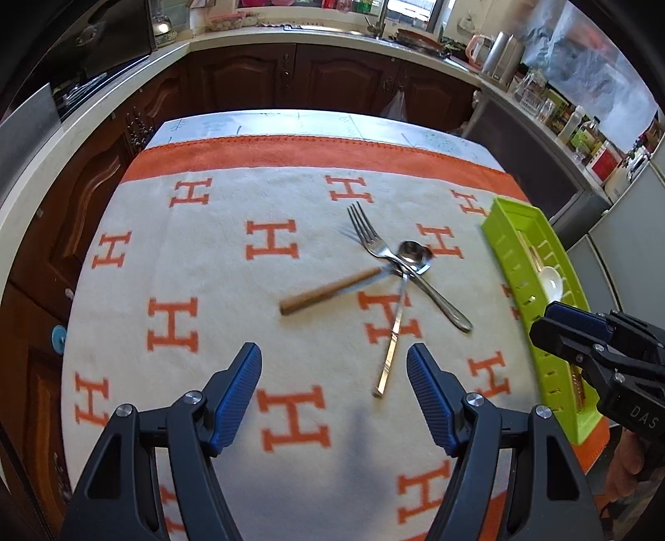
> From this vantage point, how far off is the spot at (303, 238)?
22.6 cm
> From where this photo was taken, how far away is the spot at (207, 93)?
61.4 cm
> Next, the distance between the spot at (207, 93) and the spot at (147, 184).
67.4 cm
